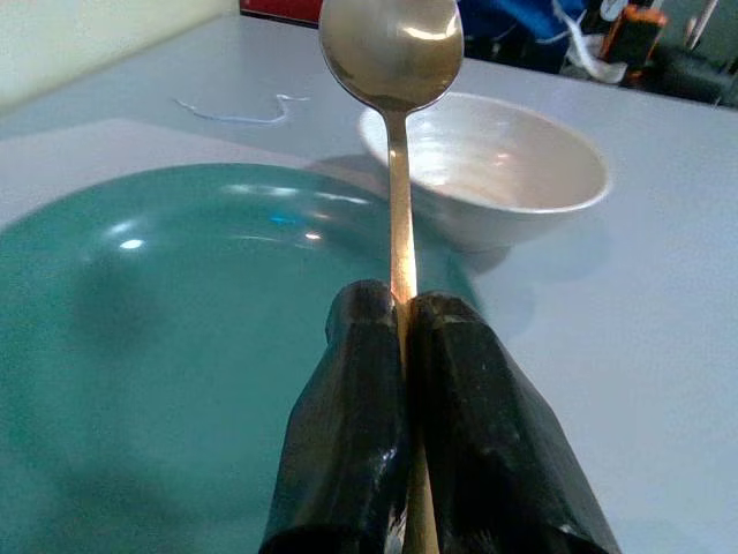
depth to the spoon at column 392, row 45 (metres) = 0.136
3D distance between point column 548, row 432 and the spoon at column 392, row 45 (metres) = 0.116
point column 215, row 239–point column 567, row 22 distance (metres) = 0.677
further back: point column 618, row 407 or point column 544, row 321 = point column 544, row 321
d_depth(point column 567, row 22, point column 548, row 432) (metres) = 0.626
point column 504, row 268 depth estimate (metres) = 0.271
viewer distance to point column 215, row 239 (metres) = 0.254
